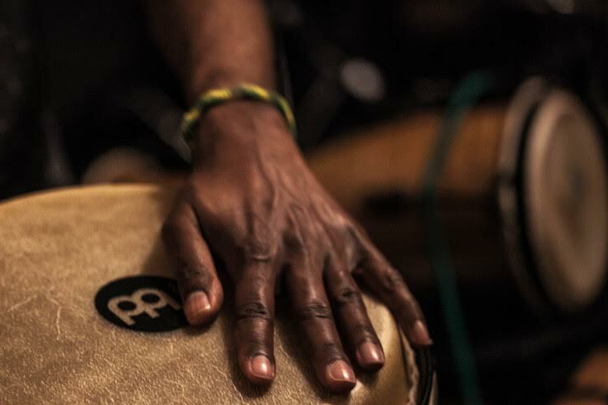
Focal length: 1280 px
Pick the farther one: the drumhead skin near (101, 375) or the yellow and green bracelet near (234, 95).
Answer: My answer is the yellow and green bracelet.
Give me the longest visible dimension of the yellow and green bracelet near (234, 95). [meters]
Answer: It's about 0.070 m long.
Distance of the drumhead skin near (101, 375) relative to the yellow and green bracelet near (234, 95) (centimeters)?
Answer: It comes to 30.2 cm.
